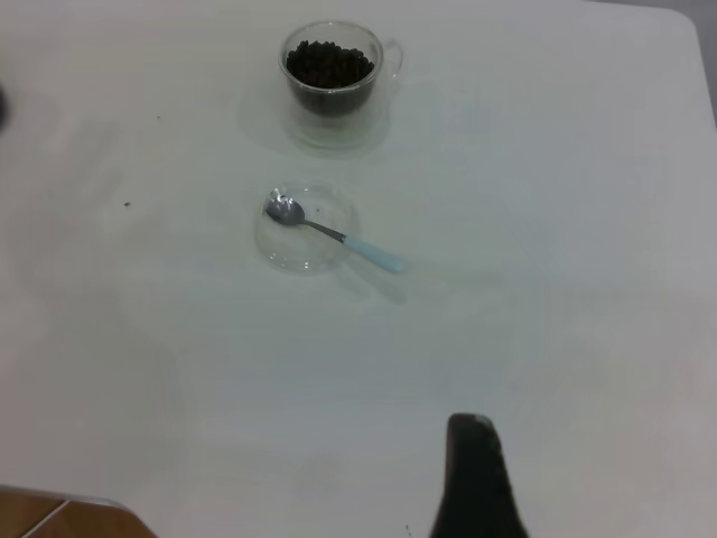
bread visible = no
can see the coffee cup = yes
the point at (x=310, y=455) depth from viewpoint (cm) = 47
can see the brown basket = no
the lid depth (from camera) (cm) = 56
spoon (x, y) = (x=376, y=257)
